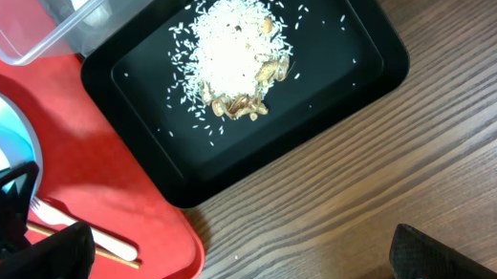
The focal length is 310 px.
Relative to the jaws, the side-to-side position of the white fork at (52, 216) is 245 mm to the left.
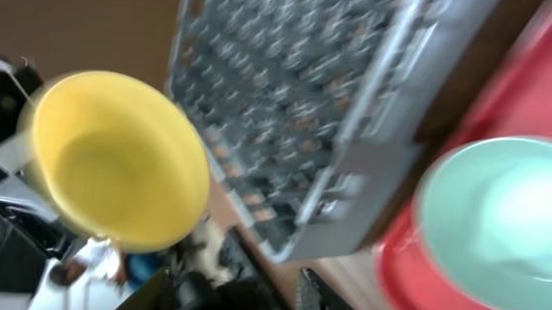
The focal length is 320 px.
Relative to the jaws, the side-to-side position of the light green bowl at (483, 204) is 204 mm to the right.
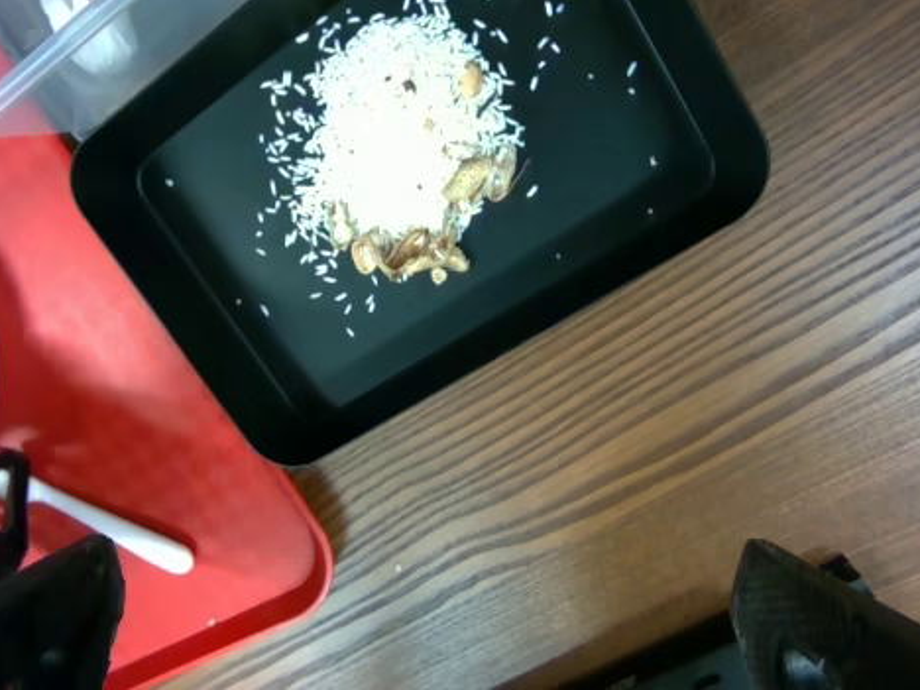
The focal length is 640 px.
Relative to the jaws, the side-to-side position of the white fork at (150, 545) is 169 mm to the left.
